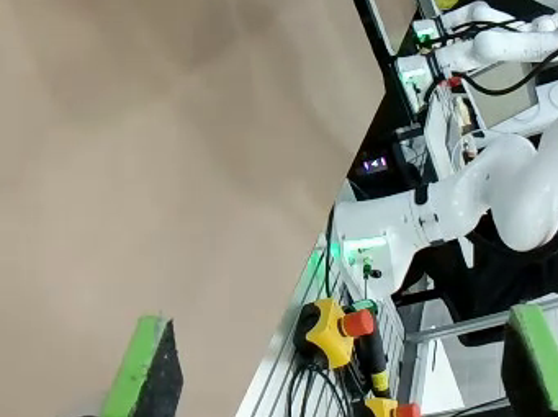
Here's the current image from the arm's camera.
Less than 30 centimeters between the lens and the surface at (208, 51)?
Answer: No.
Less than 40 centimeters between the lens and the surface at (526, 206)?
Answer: No.
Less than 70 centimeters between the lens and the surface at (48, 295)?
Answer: Yes.
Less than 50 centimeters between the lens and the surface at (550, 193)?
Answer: No.
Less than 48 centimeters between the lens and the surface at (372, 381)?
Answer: No.
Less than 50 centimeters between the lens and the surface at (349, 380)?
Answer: No.
